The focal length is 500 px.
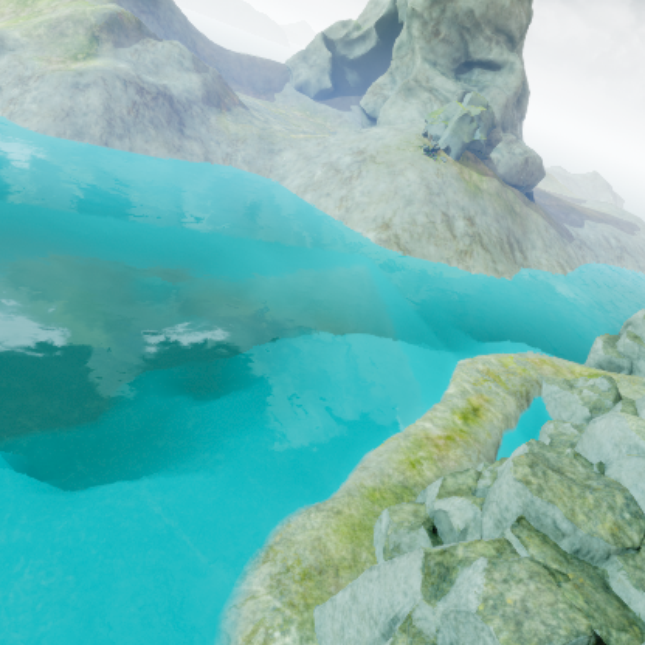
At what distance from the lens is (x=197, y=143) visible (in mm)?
40096

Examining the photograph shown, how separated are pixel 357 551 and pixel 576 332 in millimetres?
32413

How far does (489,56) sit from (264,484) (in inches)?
1917

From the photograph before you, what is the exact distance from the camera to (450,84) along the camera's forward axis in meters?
46.2

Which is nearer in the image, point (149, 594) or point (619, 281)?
point (149, 594)

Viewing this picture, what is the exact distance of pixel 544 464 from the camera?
12270mm

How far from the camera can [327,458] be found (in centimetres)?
1794

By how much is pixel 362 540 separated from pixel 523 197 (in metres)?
43.2

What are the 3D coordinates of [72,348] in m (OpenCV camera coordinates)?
(-13.49, 1.22, 27.92)

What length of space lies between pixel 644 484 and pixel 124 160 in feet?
117

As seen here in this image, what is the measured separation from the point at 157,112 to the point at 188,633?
36.5 meters

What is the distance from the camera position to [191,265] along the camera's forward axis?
33.4 metres

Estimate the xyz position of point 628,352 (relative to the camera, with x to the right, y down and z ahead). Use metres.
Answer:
(17.47, 1.63, 27.70)

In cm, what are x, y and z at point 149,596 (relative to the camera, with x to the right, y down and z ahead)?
(-386, 608, 1214)

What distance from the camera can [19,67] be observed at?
3502cm

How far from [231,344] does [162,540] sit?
16.5 metres

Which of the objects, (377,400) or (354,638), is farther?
(377,400)

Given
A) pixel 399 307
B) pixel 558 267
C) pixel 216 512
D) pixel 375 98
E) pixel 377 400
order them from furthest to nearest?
pixel 375 98, pixel 558 267, pixel 399 307, pixel 377 400, pixel 216 512

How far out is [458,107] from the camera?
41.6m

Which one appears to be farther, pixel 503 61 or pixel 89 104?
pixel 503 61

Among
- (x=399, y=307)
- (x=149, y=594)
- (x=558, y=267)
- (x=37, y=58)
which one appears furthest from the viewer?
(x=558, y=267)

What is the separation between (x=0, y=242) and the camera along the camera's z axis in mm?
29663

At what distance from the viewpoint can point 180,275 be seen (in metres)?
32.8
